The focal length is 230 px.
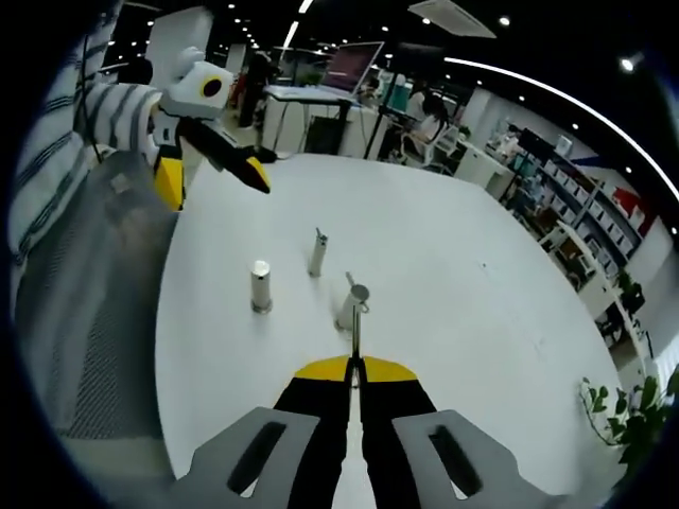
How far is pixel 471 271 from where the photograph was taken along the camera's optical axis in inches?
16.00

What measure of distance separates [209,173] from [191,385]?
440mm

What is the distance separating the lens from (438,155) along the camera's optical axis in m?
3.272

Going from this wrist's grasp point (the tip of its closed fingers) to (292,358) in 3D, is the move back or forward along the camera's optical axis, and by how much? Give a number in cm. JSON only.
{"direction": "forward", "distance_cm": 8.4}

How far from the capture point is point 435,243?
17.25 inches

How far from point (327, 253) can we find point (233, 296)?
0.149m

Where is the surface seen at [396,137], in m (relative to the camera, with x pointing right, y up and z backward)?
(0.494, 1.318, -2.143)

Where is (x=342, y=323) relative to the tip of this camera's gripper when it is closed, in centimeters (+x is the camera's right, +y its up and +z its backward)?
(-1.3, -1.1, -11.9)

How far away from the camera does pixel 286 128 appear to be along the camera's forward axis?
168.2 centimetres

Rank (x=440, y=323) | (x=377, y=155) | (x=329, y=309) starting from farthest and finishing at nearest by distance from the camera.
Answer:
1. (x=377, y=155)
2. (x=440, y=323)
3. (x=329, y=309)

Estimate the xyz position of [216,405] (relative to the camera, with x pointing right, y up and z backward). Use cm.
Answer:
(-12.5, -13.7, -14.9)

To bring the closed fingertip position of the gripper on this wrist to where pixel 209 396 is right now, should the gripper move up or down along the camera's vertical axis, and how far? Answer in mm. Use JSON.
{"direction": "down", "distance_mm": 68}

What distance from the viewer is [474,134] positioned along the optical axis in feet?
13.634

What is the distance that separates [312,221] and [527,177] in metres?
4.166

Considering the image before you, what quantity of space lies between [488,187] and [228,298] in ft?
12.972

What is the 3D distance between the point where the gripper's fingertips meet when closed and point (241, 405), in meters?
0.133

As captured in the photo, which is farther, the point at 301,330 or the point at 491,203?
the point at 491,203

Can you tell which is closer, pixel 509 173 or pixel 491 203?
pixel 491 203

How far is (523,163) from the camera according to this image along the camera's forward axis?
102.30 inches

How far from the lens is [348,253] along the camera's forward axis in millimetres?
344

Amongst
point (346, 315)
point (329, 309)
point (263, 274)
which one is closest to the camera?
point (263, 274)

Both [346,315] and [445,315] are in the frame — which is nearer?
[346,315]

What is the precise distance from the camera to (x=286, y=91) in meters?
0.589

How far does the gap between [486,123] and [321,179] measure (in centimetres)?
563.5

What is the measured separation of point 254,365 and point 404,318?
7.65 inches

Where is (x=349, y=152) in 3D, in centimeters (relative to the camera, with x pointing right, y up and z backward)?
(-0.9, 104.2, -201.6)

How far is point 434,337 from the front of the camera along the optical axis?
27.4 centimetres
